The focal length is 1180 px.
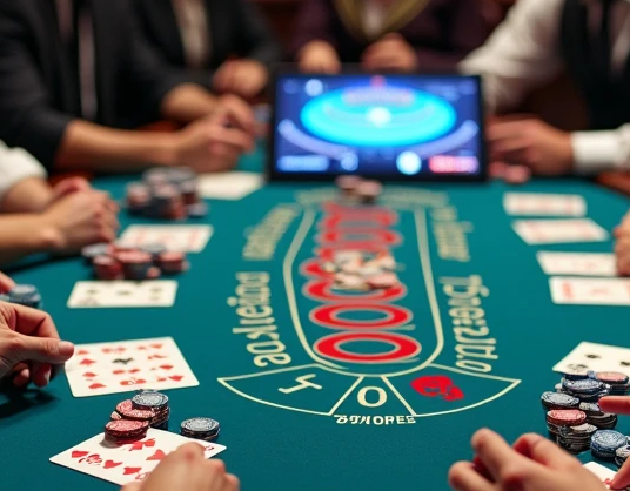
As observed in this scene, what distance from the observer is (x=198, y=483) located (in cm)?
125

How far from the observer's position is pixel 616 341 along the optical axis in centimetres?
197

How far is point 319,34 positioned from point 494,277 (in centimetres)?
272

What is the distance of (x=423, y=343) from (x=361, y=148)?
1.31 metres

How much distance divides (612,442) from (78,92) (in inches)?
102

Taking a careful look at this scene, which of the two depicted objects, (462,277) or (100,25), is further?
(100,25)

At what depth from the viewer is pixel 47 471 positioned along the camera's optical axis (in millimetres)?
1483

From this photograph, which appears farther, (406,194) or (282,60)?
(282,60)

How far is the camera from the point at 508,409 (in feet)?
5.48

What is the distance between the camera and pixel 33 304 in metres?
1.97

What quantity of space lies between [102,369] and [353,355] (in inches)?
15.4

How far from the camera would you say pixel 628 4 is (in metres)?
3.62

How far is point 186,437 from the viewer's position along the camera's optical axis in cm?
156

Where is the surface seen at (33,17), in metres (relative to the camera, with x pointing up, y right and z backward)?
(0.66, -0.82, -3.42)

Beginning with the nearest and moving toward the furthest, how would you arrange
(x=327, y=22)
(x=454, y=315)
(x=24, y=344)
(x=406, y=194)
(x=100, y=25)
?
(x=24, y=344)
(x=454, y=315)
(x=406, y=194)
(x=100, y=25)
(x=327, y=22)

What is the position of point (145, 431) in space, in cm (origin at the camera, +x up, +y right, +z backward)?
(-24, -22, -157)

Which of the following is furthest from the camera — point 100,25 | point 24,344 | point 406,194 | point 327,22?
point 327,22

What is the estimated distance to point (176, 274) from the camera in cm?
234

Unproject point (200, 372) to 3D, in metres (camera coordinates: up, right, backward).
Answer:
(-0.19, -0.17, -1.81)

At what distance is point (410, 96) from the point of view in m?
3.28

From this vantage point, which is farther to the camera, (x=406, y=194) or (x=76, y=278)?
(x=406, y=194)

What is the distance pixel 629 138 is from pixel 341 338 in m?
1.60

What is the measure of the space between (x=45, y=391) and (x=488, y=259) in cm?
107
